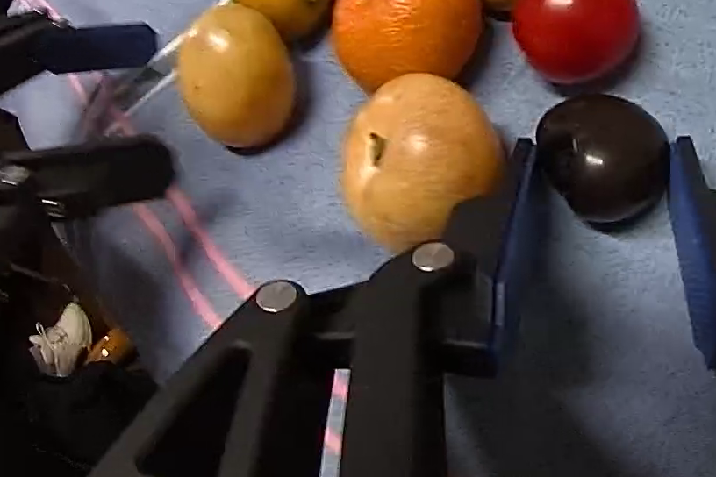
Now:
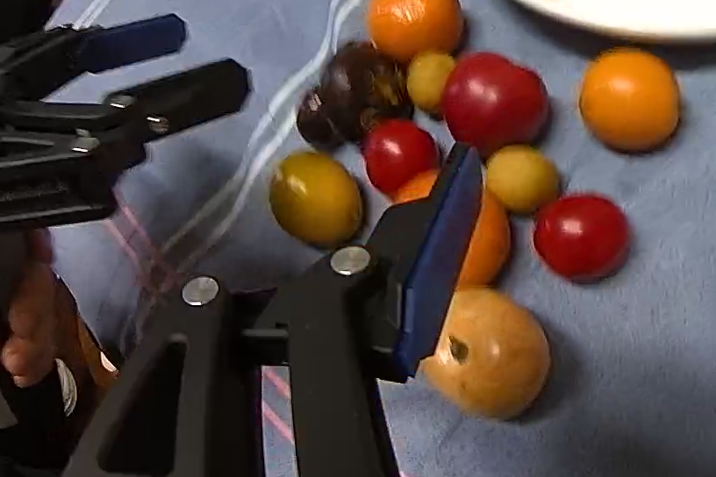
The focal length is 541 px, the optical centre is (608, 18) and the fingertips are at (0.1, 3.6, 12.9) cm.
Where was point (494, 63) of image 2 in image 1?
out of view
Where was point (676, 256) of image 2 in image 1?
[701, 61]
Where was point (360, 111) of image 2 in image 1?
out of view
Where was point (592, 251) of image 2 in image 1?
[586, 32]
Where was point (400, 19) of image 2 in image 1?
out of view
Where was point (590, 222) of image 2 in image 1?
out of view
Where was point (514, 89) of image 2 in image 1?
out of view
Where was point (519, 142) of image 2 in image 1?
out of view
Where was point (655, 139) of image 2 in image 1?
out of view
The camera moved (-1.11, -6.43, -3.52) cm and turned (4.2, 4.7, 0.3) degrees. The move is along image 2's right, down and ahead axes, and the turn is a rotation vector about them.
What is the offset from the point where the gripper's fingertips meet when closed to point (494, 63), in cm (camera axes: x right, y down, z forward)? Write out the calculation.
In image 1: out of view, so can't triangulate
Depth by eye ≈ 20.5 cm
Right of the camera = (x − centre x) × depth / focal length = (494 − 608) × 20.5 / 541 = -4.3 cm
Down from the camera = (y − centre y) × depth / focal length = (63 − 18) × 20.5 / 541 = 1.7 cm
From the fingertips = (right, down, depth) − fingertips = (-4.3, 1.7, 20.5) − (0.1, 3.6, 12.9) = (-4.4, -1.9, 7.6) cm
Between the fingers? no
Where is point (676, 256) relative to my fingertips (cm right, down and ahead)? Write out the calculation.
In image 1: (701, 61)
Lens distortion: too large to triangulate
Depth by eye ≈ 18.0 cm
Right of the camera ≈ 2.4 cm
Down from the camera ≈ 8.6 cm
From the fingertips = (right, down, depth) − fingertips = (2.4, 8.6, 18.0) − (0.1, 3.6, 12.9) = (2.3, 5.0, 5.1) cm
Between the fingers? no
